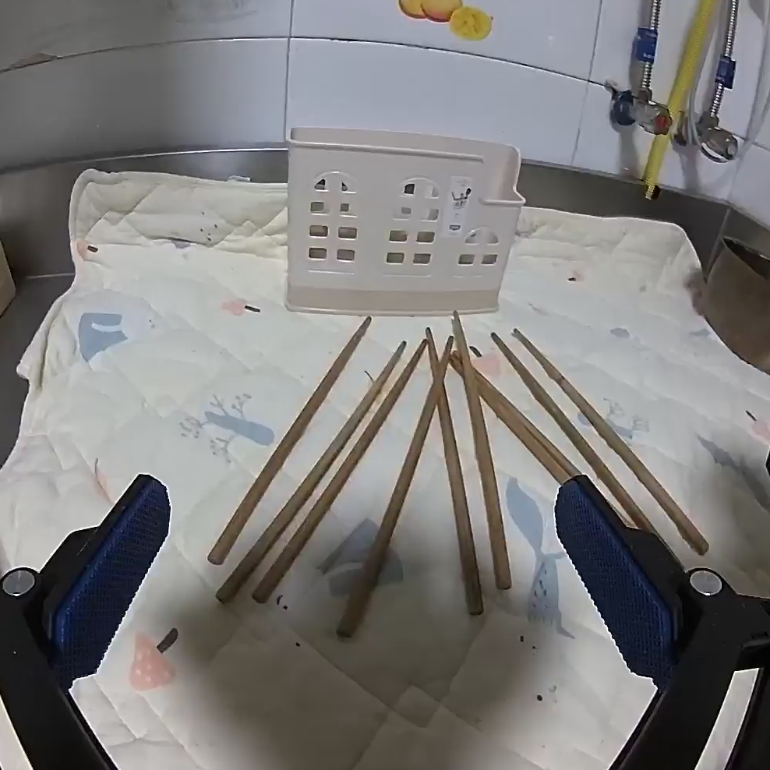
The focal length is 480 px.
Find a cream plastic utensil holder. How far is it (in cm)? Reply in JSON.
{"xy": [398, 222], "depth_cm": 35.8}
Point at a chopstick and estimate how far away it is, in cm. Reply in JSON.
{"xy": [312, 479], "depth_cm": 25.8}
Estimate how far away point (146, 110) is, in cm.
39.1
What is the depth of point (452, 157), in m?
0.328
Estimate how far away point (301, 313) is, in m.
0.396
